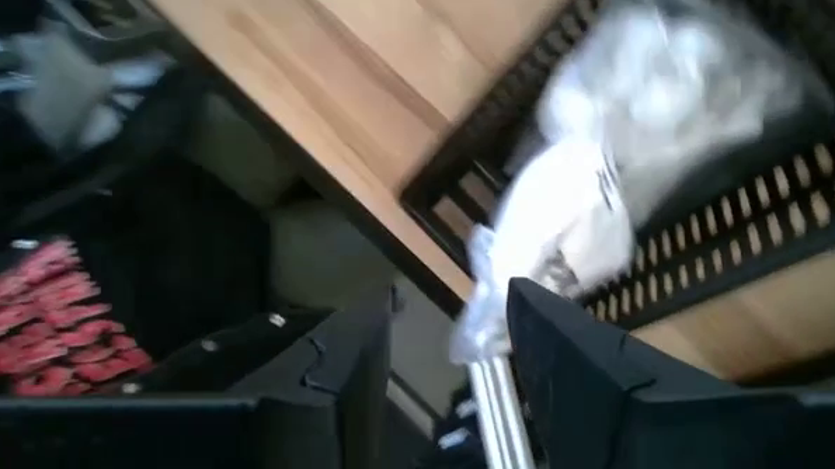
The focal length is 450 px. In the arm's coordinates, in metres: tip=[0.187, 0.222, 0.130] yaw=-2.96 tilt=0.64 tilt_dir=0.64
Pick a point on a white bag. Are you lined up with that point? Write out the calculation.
White bag: pixel (615, 146)
Going straight down, the gripper lands at: (552, 173)
Error right in the picture ≈ 0.016 m
Error up in the picture ≈ 0.009 m
Picture right, in the arm's axes = (cos(yaw), sin(yaw)) = (cos(-2.96), sin(-2.96)) = (-0.984, -0.181)
Picture up, in the arm's axes = (-sin(yaw), cos(yaw)) = (0.181, -0.984)
Move = error right * picture right + error up * picture up = 0.016 * (-0.984, -0.181) + 0.009 * (0.181, -0.984) = (-0.014, -0.012) m
Target = tip + move = (0.187, 0.222) + (-0.014, -0.012) = (0.173, 0.210) m
Distance to move = sqrt((-0.014)^2 + (-0.012)^2) = 0.018 m
Lined up (within 0.02 m)? 0.018 < 0.02, so yes
